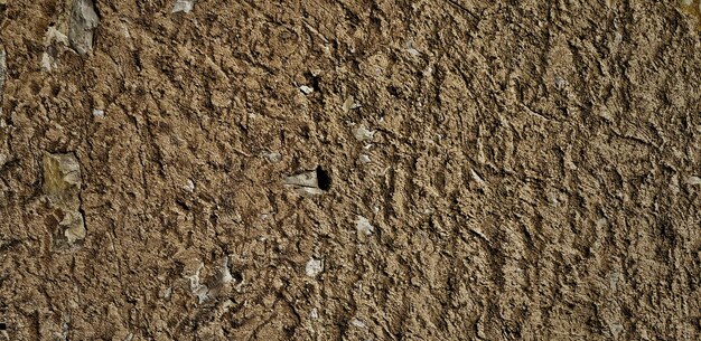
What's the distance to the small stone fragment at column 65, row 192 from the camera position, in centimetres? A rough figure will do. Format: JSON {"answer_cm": 104}
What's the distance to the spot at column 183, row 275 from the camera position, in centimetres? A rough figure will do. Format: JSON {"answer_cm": 105}
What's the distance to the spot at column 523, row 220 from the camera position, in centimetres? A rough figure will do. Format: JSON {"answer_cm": 105}
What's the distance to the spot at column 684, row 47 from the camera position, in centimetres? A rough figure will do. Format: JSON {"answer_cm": 105}
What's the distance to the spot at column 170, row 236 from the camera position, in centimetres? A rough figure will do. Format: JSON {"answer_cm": 105}
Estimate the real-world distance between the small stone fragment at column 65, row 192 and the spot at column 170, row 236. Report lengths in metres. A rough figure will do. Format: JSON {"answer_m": 0.11}
